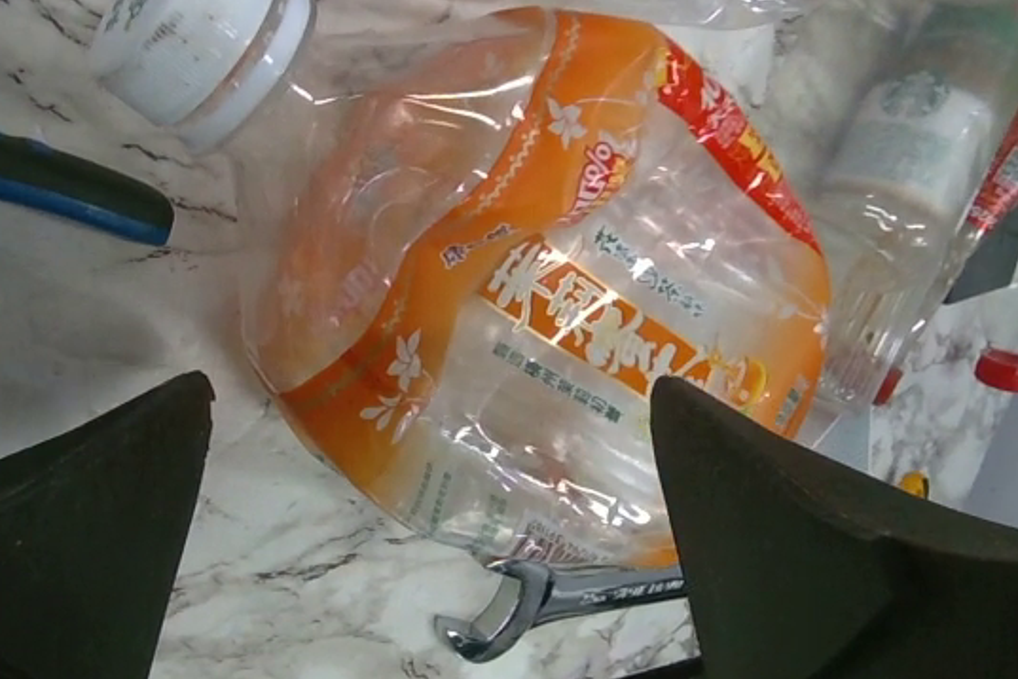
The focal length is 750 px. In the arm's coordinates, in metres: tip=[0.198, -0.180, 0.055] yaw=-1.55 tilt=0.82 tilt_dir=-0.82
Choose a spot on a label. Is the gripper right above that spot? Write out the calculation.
Label: at (914, 141)
Spot straight below the gripper: (429, 391)
Gap right in the image: about 0.233 m
Gap up in the image: about 0.027 m
Image right, in the arm's axes = (cos(yaw), sin(yaw)) = (cos(-1.55), sin(-1.55)) = (0.021, -1.000)
Image up, in the arm's axes = (-sin(yaw), cos(yaw)) = (1.000, 0.021)
Move = gap right * image right + gap up * image up = 0.233 * (0.021, -1.000) + 0.027 * (1.000, 0.021) = (0.032, -0.232) m
New position = tip + move = (0.198, -0.180) + (0.032, -0.232) = (0.230, -0.412) m
Distance to move = sqrt(0.032^2 + (-0.232)^2) = 0.234 m
Lined up (within 0.02 m)? 0.234 >= 0.02, so no
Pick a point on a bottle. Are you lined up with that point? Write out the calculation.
Bottle: at (901, 179)
Spot straight below the gripper: (429, 391)
Gap right in the image: about 0.223 m
Gap up in the image: about 0.014 m
Image right, in the arm's axes = (cos(yaw), sin(yaw)) = (cos(-1.55), sin(-1.55)) = (0.021, -1.000)
Image up, in the arm's axes = (-sin(yaw), cos(yaw)) = (1.000, 0.021)
Move = gap right * image right + gap up * image up = 0.223 * (0.021, -1.000) + 0.014 * (1.000, 0.021) = (0.019, -0.223) m
New position = tip + move = (0.198, -0.180) + (0.019, -0.223) = (0.217, -0.403) m
Distance to move = sqrt(0.019^2 + (-0.223)^2) = 0.224 m
Lined up (within 0.02 m)? 0.224 >= 0.02, so no
